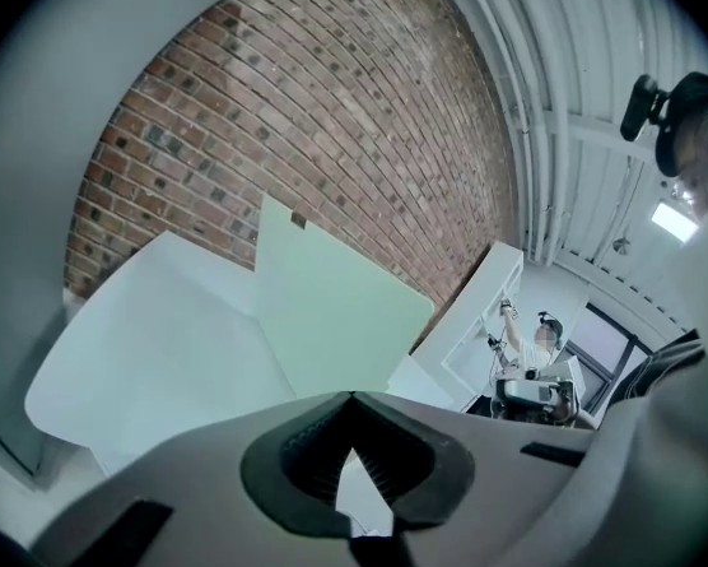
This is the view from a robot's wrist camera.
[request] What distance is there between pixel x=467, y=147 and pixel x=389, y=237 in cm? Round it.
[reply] Somewhere around 77 cm.
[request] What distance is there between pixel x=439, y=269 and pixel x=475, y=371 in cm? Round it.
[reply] Somewhere around 112 cm.
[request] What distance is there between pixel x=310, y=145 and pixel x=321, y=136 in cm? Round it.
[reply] Somewhere around 5 cm.
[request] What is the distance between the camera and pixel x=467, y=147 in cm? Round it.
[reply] Around 92 cm.
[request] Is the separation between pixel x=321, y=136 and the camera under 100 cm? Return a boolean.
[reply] true
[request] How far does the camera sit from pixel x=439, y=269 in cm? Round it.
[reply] Maybe 130 cm.
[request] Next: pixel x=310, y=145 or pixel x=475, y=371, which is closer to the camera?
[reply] Closer: pixel x=310, y=145
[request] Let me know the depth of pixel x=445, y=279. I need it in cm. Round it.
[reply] It's about 140 cm away.
